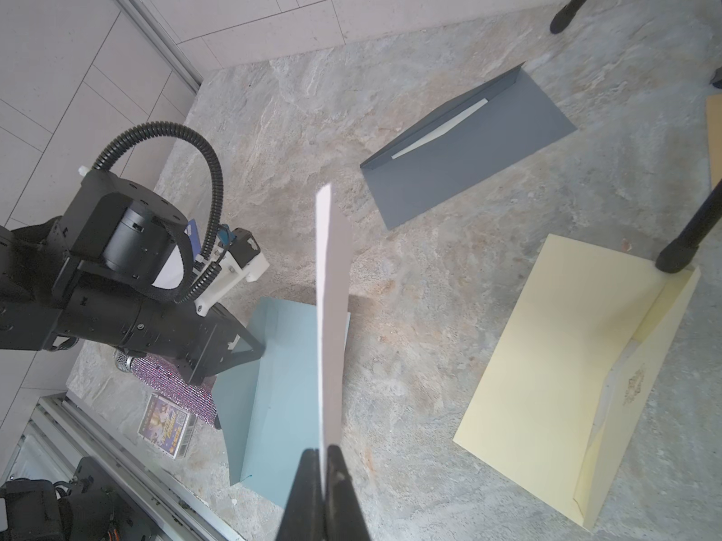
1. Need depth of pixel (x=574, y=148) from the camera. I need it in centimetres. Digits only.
37.4
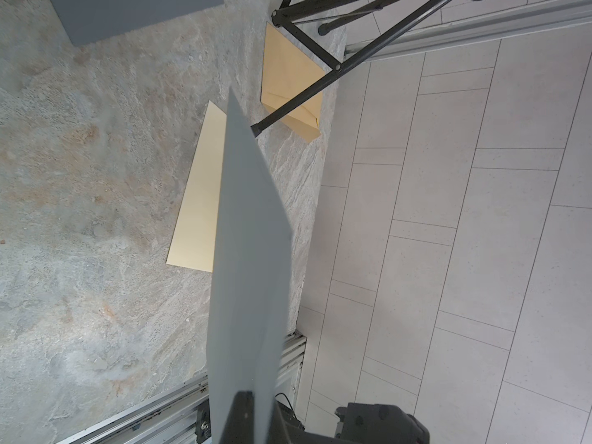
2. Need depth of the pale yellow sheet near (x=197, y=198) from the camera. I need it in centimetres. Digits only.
38.1
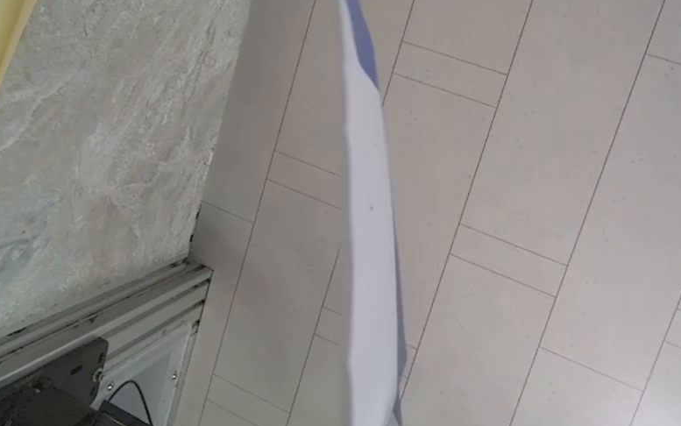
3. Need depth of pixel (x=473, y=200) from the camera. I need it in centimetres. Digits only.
69.1
